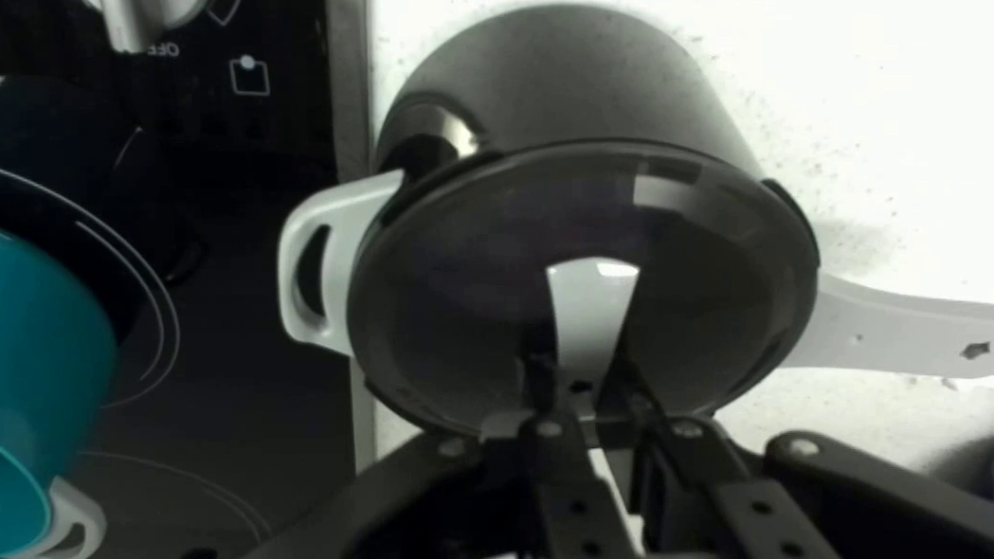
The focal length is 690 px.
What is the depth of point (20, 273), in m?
0.238
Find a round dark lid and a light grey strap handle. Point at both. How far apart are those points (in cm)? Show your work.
Round dark lid: at (647, 207), depth ≈ 13.9 cm
Light grey strap handle: at (340, 208), depth ≈ 15.8 cm
Difference across the image ≈ 6.4 cm
Depth difference = 15.8 - 13.9 = 1.9 cm
Total distance = √(difference across the image² + depth difference²) = √(6.4² + 1.9²) = 6.7 cm
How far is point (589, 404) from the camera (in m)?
0.164
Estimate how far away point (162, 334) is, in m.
0.296
